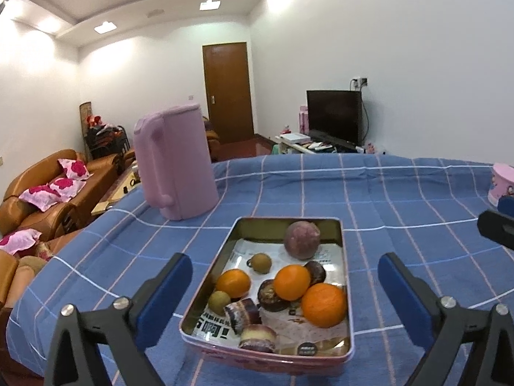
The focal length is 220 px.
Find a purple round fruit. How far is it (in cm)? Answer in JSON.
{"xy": [303, 235], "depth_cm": 28.0}
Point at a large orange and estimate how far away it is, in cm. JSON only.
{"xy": [324, 303], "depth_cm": 19.0}
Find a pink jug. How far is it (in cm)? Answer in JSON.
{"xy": [171, 148], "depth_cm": 35.9}
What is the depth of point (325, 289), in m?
0.203
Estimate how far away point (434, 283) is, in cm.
22.3
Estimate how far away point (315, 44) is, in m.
2.008
